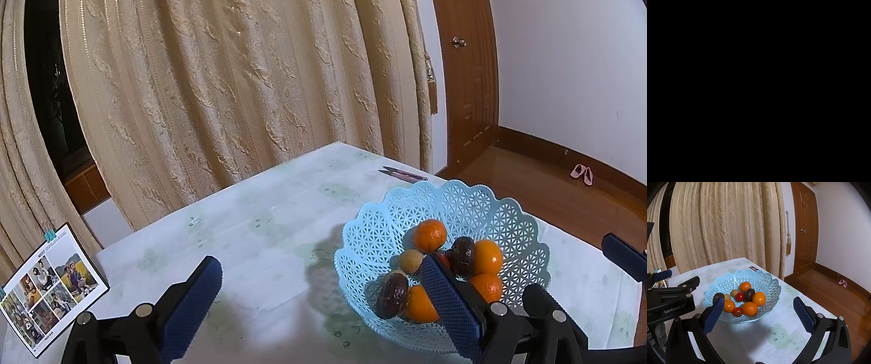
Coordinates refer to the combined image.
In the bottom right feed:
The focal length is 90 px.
**Question:** How much distance separates the camera from the blue basket at (x=770, y=280)?
**Answer:** The blue basket at (x=770, y=280) is at a depth of 27.2 centimeters.

**Question:** Camera distance of pixel (x=813, y=278)?
**Answer:** From the look of it, pixel (x=813, y=278) is 164.8 centimeters from the camera.

**Question:** Camera distance of pixel (x=704, y=262)?
**Answer:** The range from the camera to pixel (x=704, y=262) is 72.1 centimeters.

**Question:** how far away is pixel (x=747, y=256) from the camera in this shot
**Answer:** Pixel (x=747, y=256) has a depth from the camera of 87.4 centimeters.

**Question:** In this picture, how far from the camera is pixel (x=702, y=248)?
**Answer:** The picture puts pixel (x=702, y=248) at a depth of 66.3 centimeters.

**Question:** Compared with pixel (x=801, y=274), is pixel (x=791, y=218) farther from the camera?
**Answer:** No

